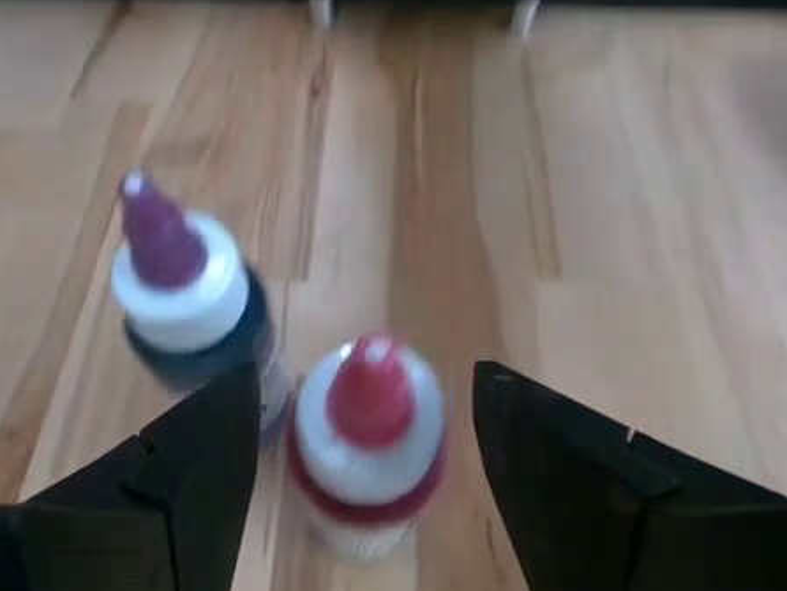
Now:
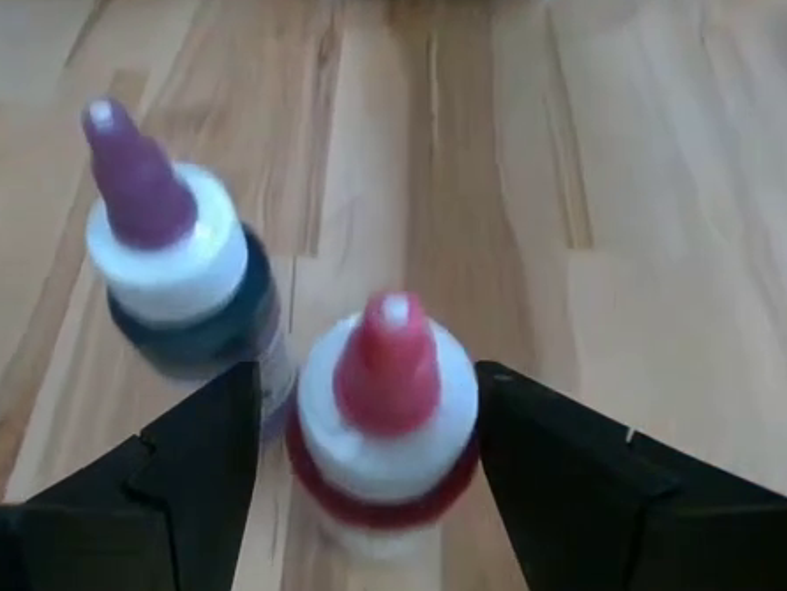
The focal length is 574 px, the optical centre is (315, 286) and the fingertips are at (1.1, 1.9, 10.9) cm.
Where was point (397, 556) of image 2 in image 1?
[379, 550]
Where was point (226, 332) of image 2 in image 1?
[230, 357]
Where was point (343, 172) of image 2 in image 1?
[332, 202]
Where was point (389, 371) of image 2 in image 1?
[371, 397]
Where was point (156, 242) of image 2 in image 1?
[172, 284]
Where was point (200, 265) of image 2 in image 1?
[208, 303]
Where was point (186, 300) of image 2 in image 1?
[195, 330]
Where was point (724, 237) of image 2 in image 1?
[679, 267]
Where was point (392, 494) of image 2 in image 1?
[375, 496]
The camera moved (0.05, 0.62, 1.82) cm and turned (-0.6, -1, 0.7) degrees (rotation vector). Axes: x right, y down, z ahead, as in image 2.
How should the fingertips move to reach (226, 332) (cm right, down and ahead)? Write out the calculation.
In image 1: (230, 357)
Lens distortion: small
Corrected for the turn = (230, 357) rotated by (0.6, 1, -0.7) degrees = (241, 352)
Parallax in y = 352 - 332 = 20 px
Pixels from centre = 352 - 286 = 66 px
Depth = (focal length * move down - pixels from centre * move ahead) / parallax = (574 * 0.62 - 66 * 1.82) / 20 = (355.88 - 120.12) / 20 = 235.76 / 20 = 11.8 cm
Right of the camera = (x - centre x) * depth / focal length = (226 - 315) * 11.8 / 574 = -1.8 cm
Down from the camera = (y - centre y) * depth / focal length = (332 - 286) * 11.8 / 574 = 0.9 cm
From the fingertips = (right, down, depth) - fingertips = (-1.8, 0.9, 11.8) - (1.1, 1.9, 10.9) = (-2.9, -1.0, 0.9) cm
Between the fingers? maybe
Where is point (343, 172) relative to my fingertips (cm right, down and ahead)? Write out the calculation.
In image 1: (332, 202)
Lens distortion: small
Corrected for the turn = (332, 202) rotated by (0.6, 1, -0.7) degrees = (341, 196)
Parallax in y = 196 - 172 = 24 px
Pixels from centre = 196 - 286 = -90 px
Depth = (focal length * move down - pixels from centre * move ahead) / parallax = (574 * 0.62 - (-90) * 1.82) / 24 = (355.88 - (-163.8)) / 24 = 519.68 / 24 = 21.7 cm
Right of the camera = (x - centre x) * depth / focal length = (343 - 315) * 21.7 / 574 = 1.1 cm
Down from the camera = (y - centre y) * depth / focal length = (172 - 286) * 21.7 / 574 = -4.3 cm
From the fingertips = (right, down, depth) - fingertips = (1.1, -4.3, 21.7) - (1.1, 1.9, 10.9) = (0.0, -6.2, 10.8) cm
Between the fingers? no
